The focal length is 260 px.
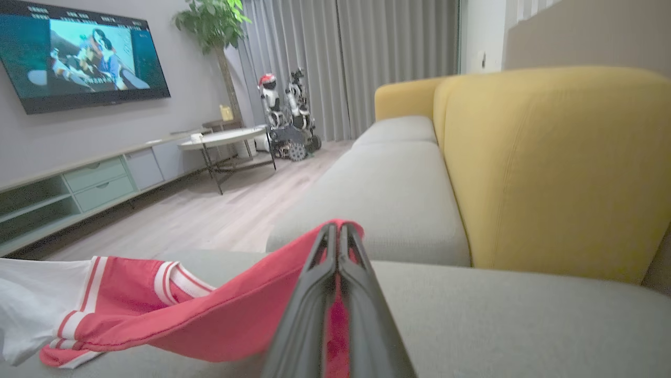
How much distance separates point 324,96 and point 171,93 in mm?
1891

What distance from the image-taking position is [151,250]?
148.9cm

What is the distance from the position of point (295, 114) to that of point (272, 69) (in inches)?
52.04

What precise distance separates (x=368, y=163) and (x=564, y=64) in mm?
766

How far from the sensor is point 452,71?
3090 mm

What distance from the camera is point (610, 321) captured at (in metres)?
0.331

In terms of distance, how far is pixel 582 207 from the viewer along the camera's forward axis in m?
0.439

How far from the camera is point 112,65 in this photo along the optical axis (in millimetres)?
2122

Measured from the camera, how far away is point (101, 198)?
185.6 centimetres

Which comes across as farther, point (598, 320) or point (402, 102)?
point (402, 102)

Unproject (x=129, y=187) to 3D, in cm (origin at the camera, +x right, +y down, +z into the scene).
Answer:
(-166.3, -18.4, 204.1)

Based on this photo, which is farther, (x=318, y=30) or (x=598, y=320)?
(x=318, y=30)

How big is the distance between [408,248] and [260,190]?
1.806 metres

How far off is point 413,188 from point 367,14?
126.96 inches

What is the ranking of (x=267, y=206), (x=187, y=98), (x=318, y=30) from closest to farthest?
1. (x=267, y=206)
2. (x=187, y=98)
3. (x=318, y=30)

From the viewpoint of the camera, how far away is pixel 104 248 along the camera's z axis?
160.3 cm

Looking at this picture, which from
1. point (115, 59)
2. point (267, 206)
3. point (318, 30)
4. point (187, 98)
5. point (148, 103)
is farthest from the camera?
point (318, 30)

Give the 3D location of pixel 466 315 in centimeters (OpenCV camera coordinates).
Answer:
(18.4, 14.9, 36.5)

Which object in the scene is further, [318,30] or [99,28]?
[318,30]

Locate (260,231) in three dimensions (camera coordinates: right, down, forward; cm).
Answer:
(-44.8, 12.3, 153.2)

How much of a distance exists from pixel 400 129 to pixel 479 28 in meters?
1.020

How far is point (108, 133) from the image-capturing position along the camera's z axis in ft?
7.119

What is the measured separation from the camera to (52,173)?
1.580 m
